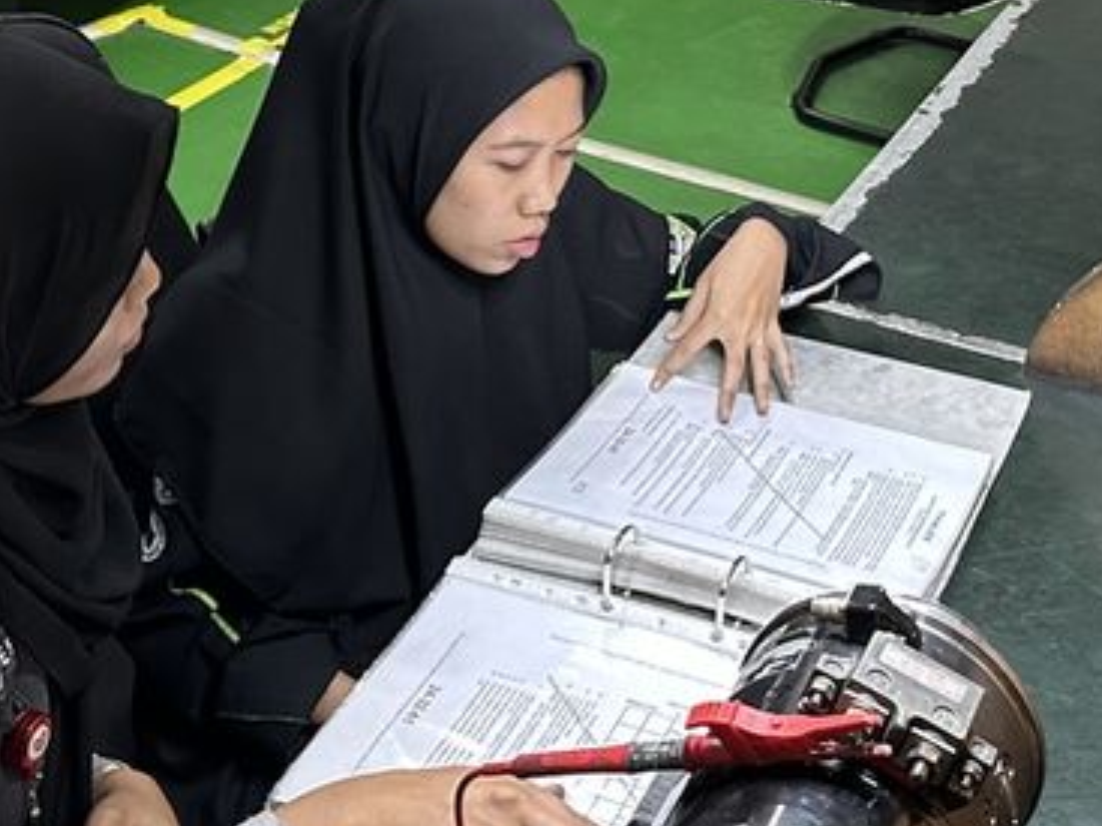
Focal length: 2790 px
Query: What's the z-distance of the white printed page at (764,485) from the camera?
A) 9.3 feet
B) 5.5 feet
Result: B) 5.5 feet
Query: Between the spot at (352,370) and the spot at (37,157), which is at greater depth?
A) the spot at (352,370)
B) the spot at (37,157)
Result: A) the spot at (352,370)
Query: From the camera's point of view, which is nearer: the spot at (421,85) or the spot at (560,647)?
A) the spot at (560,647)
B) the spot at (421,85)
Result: A) the spot at (560,647)
